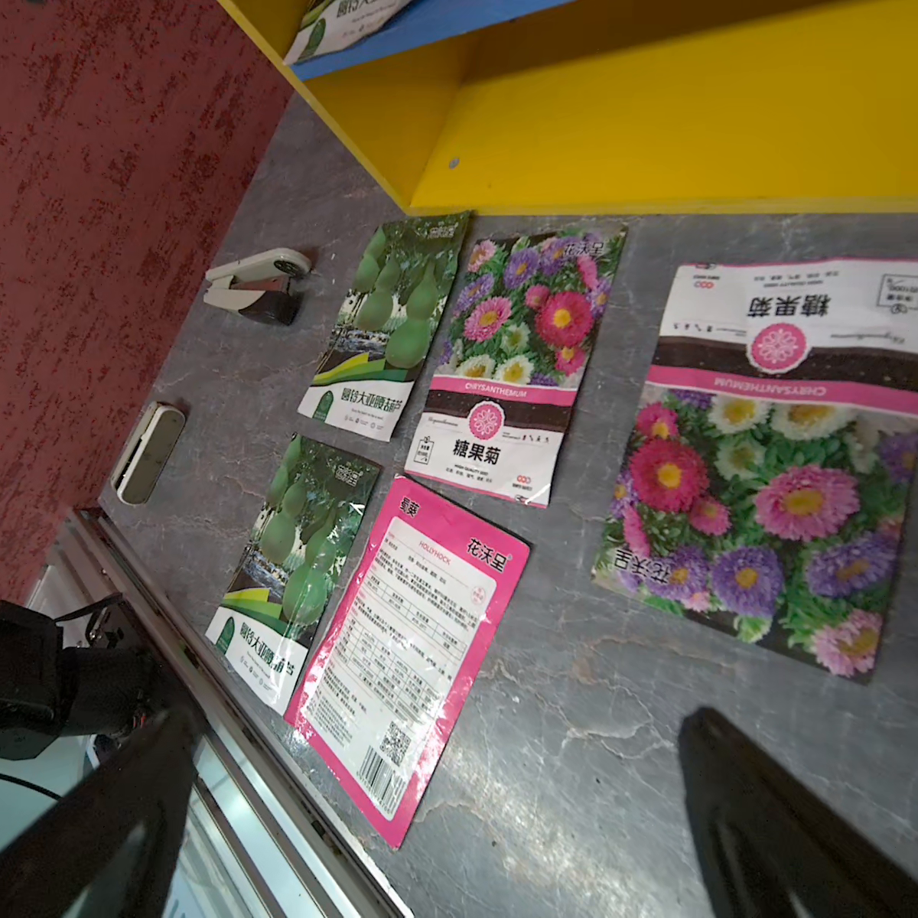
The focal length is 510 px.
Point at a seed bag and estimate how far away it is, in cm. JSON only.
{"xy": [754, 524], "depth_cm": 23.3}
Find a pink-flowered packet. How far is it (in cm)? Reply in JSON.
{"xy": [402, 652], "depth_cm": 31.9}
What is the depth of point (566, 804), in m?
0.244
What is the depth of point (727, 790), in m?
0.079
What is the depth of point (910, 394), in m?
0.215
